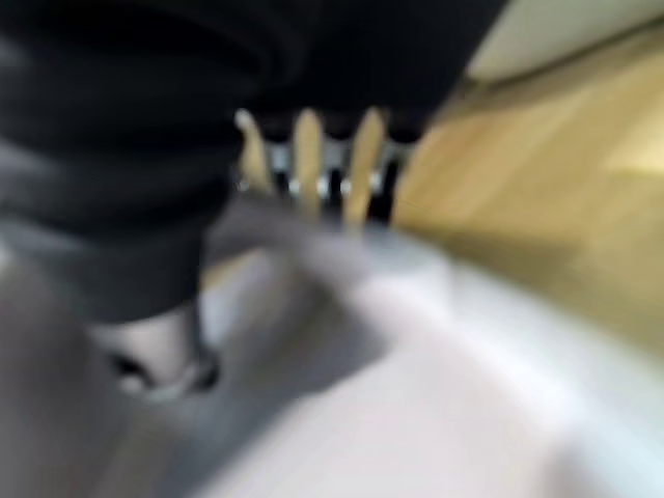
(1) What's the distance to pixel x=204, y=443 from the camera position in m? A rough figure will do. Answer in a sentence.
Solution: The depth of pixel x=204, y=443 is 0.14 metres.
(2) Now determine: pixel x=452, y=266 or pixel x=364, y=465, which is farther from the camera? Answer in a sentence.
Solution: Between pixel x=452, y=266 and pixel x=364, y=465, the more distant from the lens is pixel x=452, y=266.
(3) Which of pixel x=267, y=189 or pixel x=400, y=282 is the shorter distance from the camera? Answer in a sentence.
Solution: Weighing pixel x=267, y=189 against pixel x=400, y=282 for camera distance, the nearer is pixel x=400, y=282.
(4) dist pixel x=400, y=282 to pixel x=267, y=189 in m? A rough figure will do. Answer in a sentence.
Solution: The Euclidean distance from pixel x=400, y=282 to pixel x=267, y=189 measures 0.09 metres.
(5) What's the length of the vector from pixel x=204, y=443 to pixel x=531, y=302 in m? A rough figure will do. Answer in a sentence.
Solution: Taking depth into account, pixel x=204, y=443 and pixel x=531, y=302 are 0.16 metres apart.
